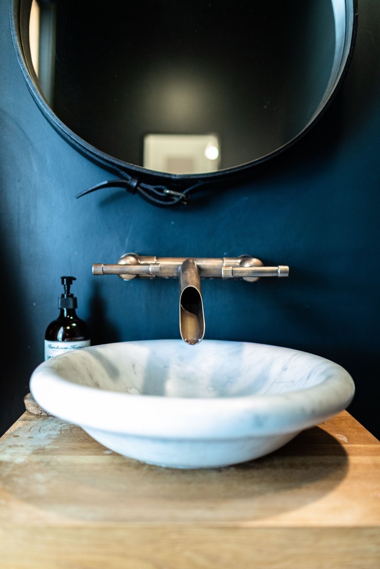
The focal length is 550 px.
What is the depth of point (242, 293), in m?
1.086
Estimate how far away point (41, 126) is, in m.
1.067
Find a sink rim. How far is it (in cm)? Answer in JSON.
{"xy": [192, 408], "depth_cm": 58.9}
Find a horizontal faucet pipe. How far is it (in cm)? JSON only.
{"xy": [203, 265], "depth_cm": 98.6}
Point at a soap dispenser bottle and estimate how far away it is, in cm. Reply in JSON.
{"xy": [66, 325], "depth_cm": 95.3}
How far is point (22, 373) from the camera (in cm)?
106.8
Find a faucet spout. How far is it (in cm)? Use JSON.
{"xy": [191, 303], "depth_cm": 85.7}
